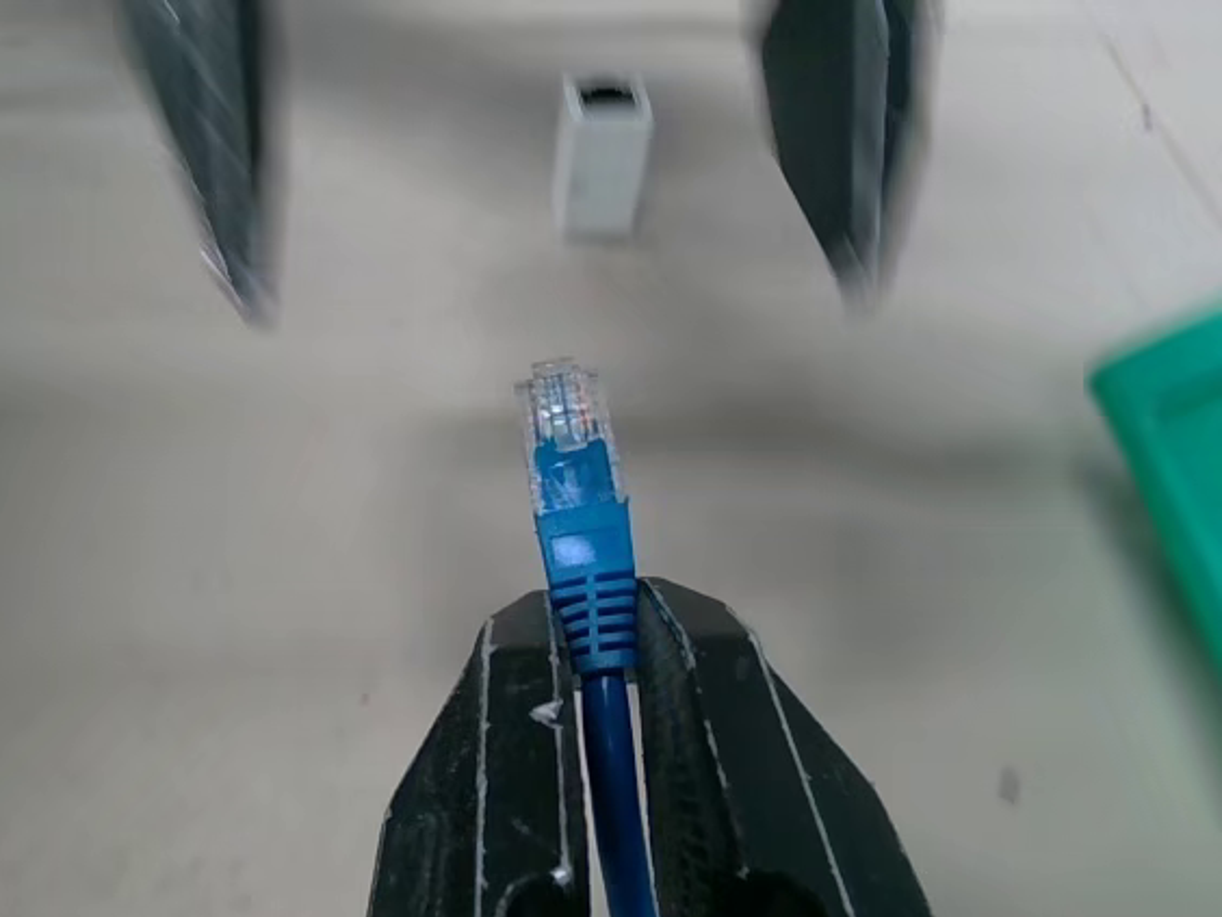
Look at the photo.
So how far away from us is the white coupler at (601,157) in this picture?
It's roughly 195 millimetres from the lens.

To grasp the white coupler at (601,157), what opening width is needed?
Best guess: 20 millimetres.

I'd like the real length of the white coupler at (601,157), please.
36 millimetres, roughly.

